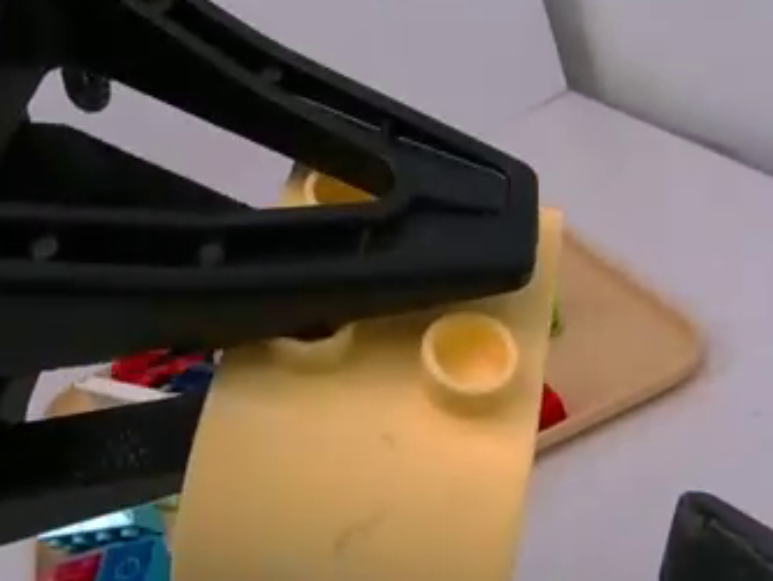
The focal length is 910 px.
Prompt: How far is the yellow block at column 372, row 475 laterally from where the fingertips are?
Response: right 0.010 m

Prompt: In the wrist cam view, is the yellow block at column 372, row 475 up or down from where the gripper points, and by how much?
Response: up 0.013 m

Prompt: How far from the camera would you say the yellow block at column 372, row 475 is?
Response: 0.086 m

